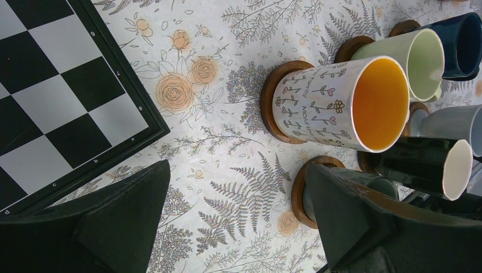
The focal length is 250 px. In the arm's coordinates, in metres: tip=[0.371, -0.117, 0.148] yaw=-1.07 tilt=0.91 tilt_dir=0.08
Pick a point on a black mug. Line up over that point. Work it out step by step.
Black mug: pixel (426, 163)
Where the gripper would land: (183, 148)
Offset right in the image ≈ 0.304 m
Offset up in the image ≈ -0.026 m
Image right, in the arm's axes = (cos(yaw), sin(yaw)) = (cos(-1.07), sin(-1.07)) = (0.480, -0.877)
Image up, in the arm's axes = (-sin(yaw), cos(yaw)) = (0.877, 0.480)
Move = offset right · image right + offset up · image up = 0.304 · (0.480, -0.877) + (-0.026) · (0.877, 0.480) = (0.123, -0.279) m
New position = tip + move = (0.371, -0.117) + (0.123, -0.279) = (0.494, -0.396) m
Distance to move = √(0.123² + (-0.279)²) = 0.305 m
Already lined up (within 0.02 m)? 0.305 ≥ 0.02, so no
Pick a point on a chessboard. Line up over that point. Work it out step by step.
Chessboard: pixel (80, 119)
Where the gripper would land: (183, 148)
Offset right in the image ≈ -0.092 m
Offset up in the image ≈ 0.031 m
Image right, in the arm's axes = (cos(yaw), sin(yaw)) = (cos(-1.07), sin(-1.07)) = (0.480, -0.877)
Image up, in the arm's axes = (-sin(yaw), cos(yaw)) = (0.877, 0.480)
Move = offset right · image right + offset up · image up = -0.092 · (0.480, -0.877) + 0.031 · (0.877, 0.480) = (-0.017, 0.096) m
New position = tip + move = (0.371, -0.117) + (-0.017, 0.096) = (0.354, -0.021) m
Distance to move = √((-0.017)² + 0.096²) = 0.097 m
Already lined up (within 0.02 m)? 0.097 ≥ 0.02, so no
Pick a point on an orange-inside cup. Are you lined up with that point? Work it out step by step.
Orange-inside cup: pixel (380, 100)
Where the gripper would land: (183, 148)
Offset right in the image ≈ 0.180 m
Offset up in the image ≈ 0.052 m
Image right, in the arm's axes = (cos(yaw), sin(yaw)) = (cos(-1.07), sin(-1.07)) = (0.480, -0.877)
Image up, in the arm's axes = (-sin(yaw), cos(yaw)) = (0.877, 0.480)
Move = offset right · image right + offset up · image up = 0.180 · (0.480, -0.877) + 0.052 · (0.877, 0.480) = (0.132, -0.133) m
New position = tip + move = (0.371, -0.117) + (0.132, -0.133) = (0.503, -0.250) m
Distance to move = √(0.132² + (-0.133)²) = 0.187 m
Lined up (within 0.02 m)? 0.187 ≥ 0.02, so no
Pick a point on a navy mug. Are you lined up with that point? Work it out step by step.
Navy mug: pixel (457, 29)
Where the gripper would land: (183, 148)
Offset right in the image ≈ 0.355 m
Offset up in the image ≈ 0.158 m
Image right, in the arm's axes = (cos(yaw), sin(yaw)) = (cos(-1.07), sin(-1.07)) = (0.480, -0.877)
Image up, in the arm's axes = (-sin(yaw), cos(yaw)) = (0.877, 0.480)
Move = offset right · image right + offset up · image up = 0.355 · (0.480, -0.877) + 0.158 · (0.877, 0.480) = (0.309, -0.235) m
New position = tip + move = (0.371, -0.117) + (0.309, -0.235) = (0.680, -0.352) m
Distance to move = √(0.309² + (-0.235)²) = 0.388 m
Lined up (within 0.02 m)? 0.388 ≥ 0.02, so no
